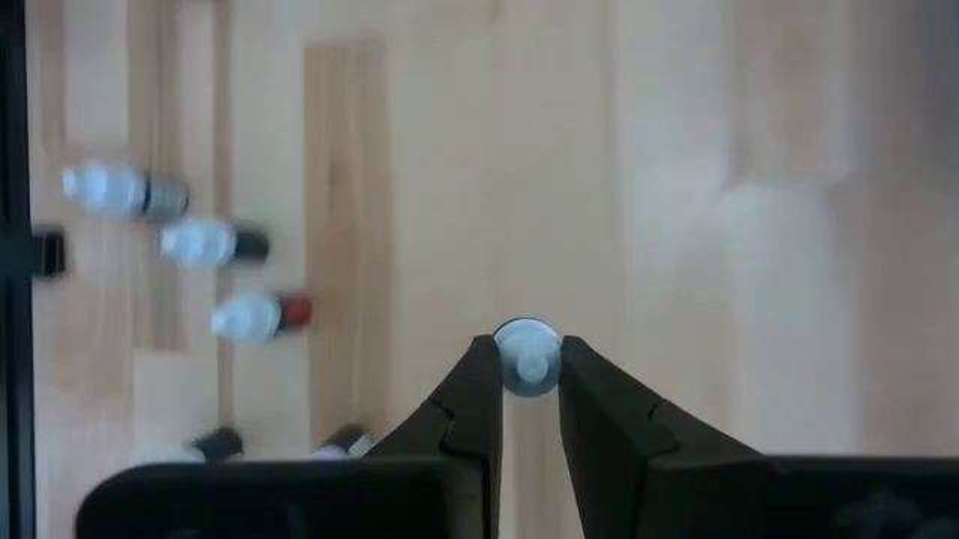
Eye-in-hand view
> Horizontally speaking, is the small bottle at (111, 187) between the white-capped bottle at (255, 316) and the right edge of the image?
no
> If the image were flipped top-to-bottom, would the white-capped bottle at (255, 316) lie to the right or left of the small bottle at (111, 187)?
right
